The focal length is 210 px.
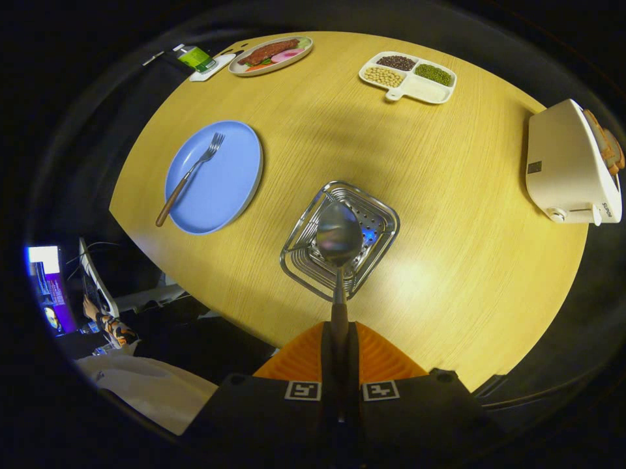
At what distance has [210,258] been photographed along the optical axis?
1.054 feet

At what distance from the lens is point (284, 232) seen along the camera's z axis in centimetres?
28.8

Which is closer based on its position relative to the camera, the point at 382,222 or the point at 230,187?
the point at 382,222

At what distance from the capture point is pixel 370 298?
25.4 centimetres

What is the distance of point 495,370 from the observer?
0.624 feet

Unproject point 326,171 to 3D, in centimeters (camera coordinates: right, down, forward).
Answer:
(1.6, -9.7, 27.6)

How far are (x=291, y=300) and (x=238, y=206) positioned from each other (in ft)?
0.56

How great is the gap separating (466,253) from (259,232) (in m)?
0.29

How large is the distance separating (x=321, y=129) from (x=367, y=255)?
8.58 inches

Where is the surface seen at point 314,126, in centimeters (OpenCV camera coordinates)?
(-0.3, -18.5, 28.3)

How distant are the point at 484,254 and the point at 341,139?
27.2cm

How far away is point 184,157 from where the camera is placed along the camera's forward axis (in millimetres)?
320

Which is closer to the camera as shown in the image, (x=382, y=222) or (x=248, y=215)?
(x=382, y=222)

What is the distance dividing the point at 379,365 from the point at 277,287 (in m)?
0.23

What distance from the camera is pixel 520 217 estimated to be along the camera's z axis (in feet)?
0.67

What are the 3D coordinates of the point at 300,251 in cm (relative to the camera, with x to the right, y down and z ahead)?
(-1.6, 2.5, 27.3)

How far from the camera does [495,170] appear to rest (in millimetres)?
217

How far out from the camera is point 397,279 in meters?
0.25

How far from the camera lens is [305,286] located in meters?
0.27

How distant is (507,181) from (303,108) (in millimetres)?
347
